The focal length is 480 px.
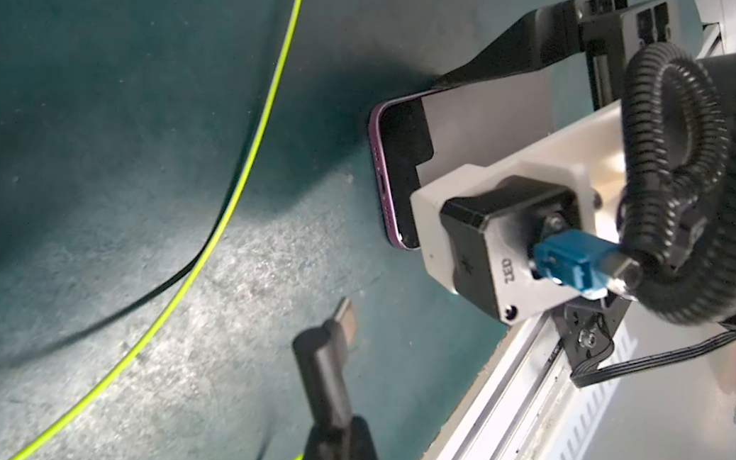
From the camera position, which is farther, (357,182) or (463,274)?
(357,182)

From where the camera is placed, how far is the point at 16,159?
0.14 m

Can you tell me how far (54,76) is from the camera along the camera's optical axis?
0.14 metres

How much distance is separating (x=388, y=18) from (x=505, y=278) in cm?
14.1

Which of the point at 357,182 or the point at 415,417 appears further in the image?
the point at 415,417

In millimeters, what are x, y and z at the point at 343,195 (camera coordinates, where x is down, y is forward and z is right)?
(-16, 221, -12)

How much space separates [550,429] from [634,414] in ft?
0.45

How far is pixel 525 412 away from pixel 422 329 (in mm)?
120

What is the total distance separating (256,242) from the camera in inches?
7.63

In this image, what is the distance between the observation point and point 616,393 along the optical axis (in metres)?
0.42

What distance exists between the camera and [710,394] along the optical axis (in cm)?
57.1

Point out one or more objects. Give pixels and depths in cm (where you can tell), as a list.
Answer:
- dark plug [324,354]: 8.7 cm
- yellow-green earphone cables [279,66]

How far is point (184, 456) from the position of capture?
18.4cm

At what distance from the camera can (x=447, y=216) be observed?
157 mm

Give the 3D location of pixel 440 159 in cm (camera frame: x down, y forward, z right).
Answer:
(-3.1, 21.8, 3.2)

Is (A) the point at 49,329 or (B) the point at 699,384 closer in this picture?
(A) the point at 49,329

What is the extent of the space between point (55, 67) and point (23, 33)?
0.040 ft

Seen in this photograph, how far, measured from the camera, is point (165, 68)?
0.536 ft
